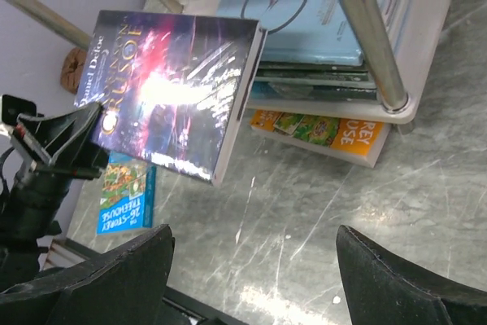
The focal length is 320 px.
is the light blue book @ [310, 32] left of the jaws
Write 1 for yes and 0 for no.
0
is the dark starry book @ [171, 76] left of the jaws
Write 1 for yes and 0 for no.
1
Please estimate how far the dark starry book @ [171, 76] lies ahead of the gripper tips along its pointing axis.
Roughly 20.7 cm ahead of the tips.
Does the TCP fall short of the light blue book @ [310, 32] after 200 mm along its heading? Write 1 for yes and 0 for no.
1
